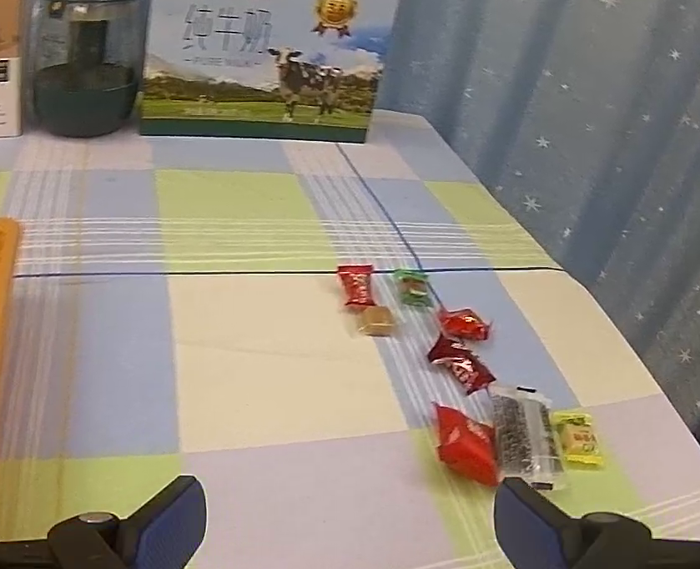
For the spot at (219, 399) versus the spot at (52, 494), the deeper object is the spot at (219, 399).
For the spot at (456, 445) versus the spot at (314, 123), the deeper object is the spot at (314, 123).
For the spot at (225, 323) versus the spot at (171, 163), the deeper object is the spot at (171, 163).
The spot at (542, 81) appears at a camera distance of 35.9 inches.
